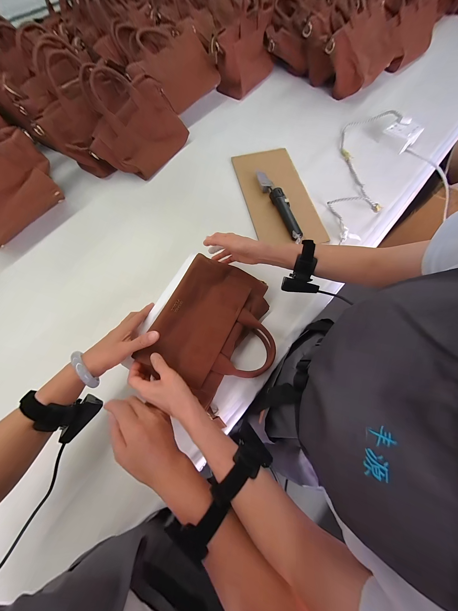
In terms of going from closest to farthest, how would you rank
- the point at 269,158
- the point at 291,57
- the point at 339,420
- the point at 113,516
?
the point at 339,420
the point at 113,516
the point at 269,158
the point at 291,57

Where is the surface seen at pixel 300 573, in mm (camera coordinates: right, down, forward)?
(66, 245, 191)

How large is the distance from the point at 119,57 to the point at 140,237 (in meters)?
0.597

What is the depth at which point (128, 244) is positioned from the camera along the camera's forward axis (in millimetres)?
860

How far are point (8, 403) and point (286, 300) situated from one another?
1003mm

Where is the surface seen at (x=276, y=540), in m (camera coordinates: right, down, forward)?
(0.048, 0.239, 0.212)

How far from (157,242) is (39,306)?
1.723 ft

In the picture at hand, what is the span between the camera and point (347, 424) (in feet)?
0.601

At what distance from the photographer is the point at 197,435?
0.280 meters

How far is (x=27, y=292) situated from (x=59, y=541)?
0.798 m

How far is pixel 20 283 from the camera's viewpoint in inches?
30.62

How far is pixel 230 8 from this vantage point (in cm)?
75.2

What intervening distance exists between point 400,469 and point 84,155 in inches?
35.59

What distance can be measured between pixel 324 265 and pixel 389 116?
734 millimetres

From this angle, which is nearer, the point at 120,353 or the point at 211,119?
the point at 120,353

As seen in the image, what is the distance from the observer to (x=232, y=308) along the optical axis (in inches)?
17.04

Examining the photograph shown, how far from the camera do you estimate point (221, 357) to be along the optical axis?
403 millimetres

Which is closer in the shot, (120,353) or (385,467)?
(385,467)

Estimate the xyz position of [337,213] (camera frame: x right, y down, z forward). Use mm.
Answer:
(325, -274, 624)

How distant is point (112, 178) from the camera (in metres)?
0.680

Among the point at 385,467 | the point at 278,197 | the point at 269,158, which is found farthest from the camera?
the point at 269,158

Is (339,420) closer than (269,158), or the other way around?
(339,420)

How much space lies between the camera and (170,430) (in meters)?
0.312
